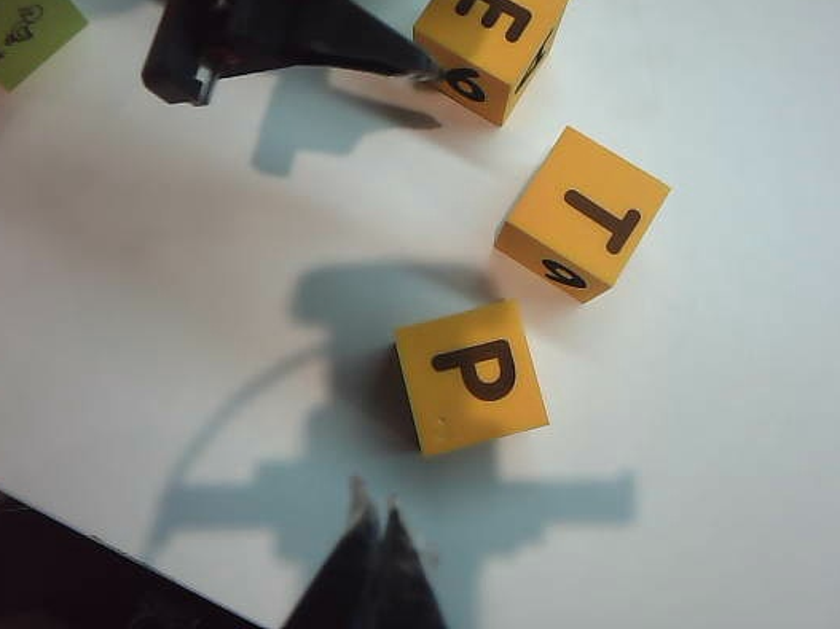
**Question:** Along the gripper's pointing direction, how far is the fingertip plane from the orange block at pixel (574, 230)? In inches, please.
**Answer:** Something like 7.6 inches.

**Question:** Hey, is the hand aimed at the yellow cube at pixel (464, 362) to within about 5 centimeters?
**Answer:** no

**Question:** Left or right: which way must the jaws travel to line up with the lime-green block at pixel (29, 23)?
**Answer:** Left, judging by the image.

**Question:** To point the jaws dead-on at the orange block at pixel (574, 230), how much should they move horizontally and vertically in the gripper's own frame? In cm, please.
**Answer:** It's 5.7 centimeters right and 6.7 centimeters down.

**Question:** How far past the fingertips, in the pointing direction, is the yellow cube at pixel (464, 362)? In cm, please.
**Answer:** 15.3 centimeters in the pointing direction.

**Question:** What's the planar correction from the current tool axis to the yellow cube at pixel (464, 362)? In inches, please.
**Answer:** Shift 0.5 inches right and 4.1 inches down.

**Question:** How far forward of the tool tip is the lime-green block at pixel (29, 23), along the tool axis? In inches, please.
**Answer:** About 10.4 inches along the axis.

